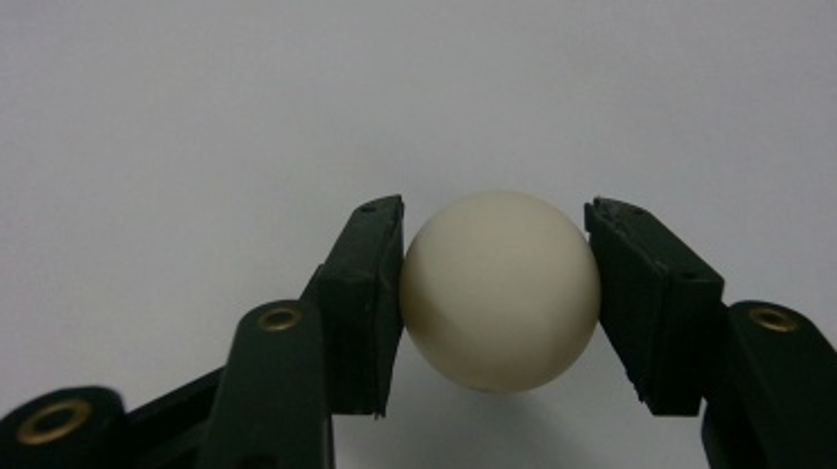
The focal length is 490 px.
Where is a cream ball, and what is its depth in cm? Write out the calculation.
Pixel: (499, 287)
Opposite edges: (429, 363), (571, 221)
Size in the image = sqrt((571 - 429)^2 + (363 - 221)^2) = 201 px
Physical size ≈ 3.6 cm
Distance = focal length * physical size / size in the image = 490 * 3.6 / 201 = 8.8 cm
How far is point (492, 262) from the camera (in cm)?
8.2
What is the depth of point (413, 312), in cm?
8.6
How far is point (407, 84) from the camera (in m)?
0.186
